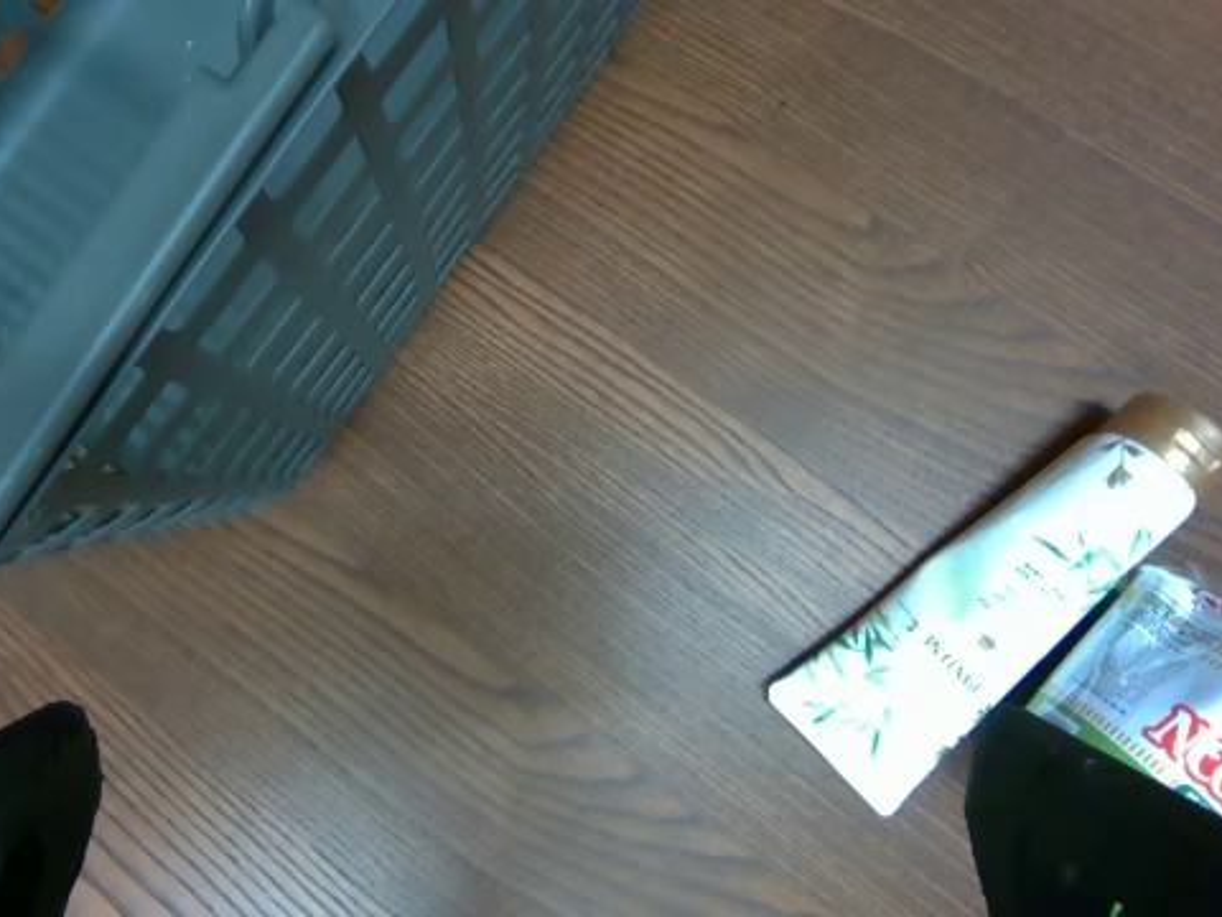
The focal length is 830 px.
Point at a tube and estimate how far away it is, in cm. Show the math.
Location: (892, 691)
Opposite edges: (825, 755), (1174, 406)
Size in pixels = sqrt((1174 - 825)^2 + (755 - 406)^2) = 494 px
True size ≈ 21.0 cm
Depth = focal length * true size / size in pixels = 830 * 21.0 / 494 = 35.3 cm
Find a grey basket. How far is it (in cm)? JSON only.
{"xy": [243, 143], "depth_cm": 13.8}
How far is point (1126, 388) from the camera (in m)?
0.389
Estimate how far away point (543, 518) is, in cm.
39.9
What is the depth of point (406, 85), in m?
0.201
